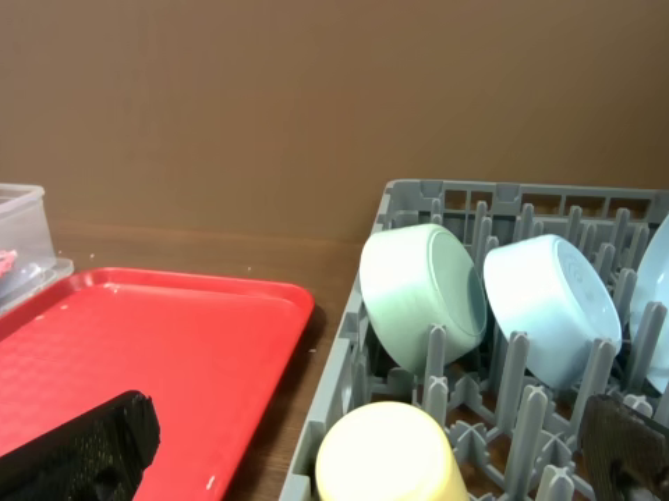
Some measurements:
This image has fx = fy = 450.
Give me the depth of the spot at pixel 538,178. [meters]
0.558 meters.
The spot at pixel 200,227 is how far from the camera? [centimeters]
70.0 centimeters, roughly.
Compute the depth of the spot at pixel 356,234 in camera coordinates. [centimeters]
I'd say 64.6 centimeters.
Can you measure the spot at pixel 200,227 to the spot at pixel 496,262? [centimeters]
I'd say 49.6 centimeters.
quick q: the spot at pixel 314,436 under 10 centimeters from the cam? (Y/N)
N.
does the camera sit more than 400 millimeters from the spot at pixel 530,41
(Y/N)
Y.
